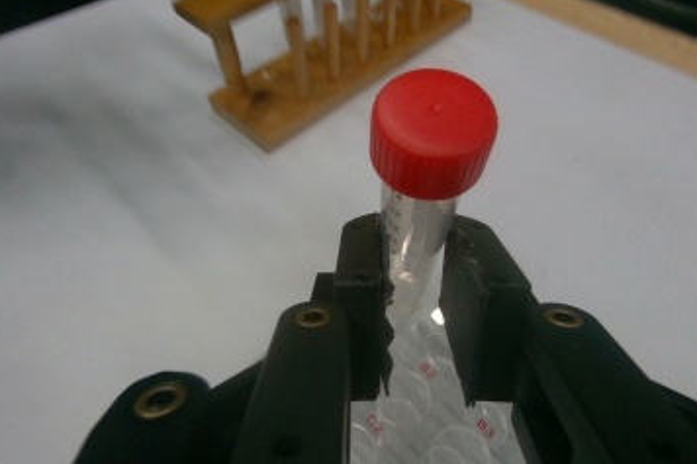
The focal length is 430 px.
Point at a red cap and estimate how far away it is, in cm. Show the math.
Location: (433, 110)
Edge pixels: (430, 199), (437, 72)
Size in the image = √((437 − 430)² + (199 − 72)²) = 127 px
Physical size ≈ 1.8 cm
Distance = focal length × physical size / size in the image = 430 × 1.8 / 127 = 6.1 cm
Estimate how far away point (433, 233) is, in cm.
8.2
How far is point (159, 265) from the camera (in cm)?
24.4
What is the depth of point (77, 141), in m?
0.30
